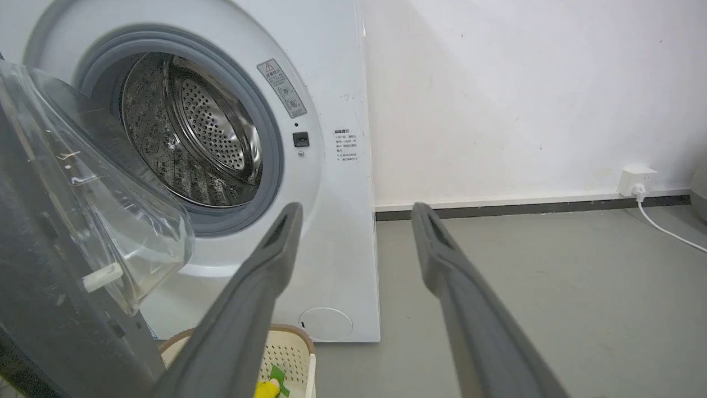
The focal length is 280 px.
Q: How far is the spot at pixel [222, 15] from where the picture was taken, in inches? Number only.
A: 13.2
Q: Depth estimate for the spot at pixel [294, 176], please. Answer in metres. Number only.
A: 0.440
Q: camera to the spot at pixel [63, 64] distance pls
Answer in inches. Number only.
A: 15.0
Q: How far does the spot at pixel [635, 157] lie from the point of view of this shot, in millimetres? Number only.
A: 878
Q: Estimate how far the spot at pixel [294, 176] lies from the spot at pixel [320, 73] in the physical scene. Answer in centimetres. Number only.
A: 16.2
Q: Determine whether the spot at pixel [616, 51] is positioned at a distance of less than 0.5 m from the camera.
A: nope
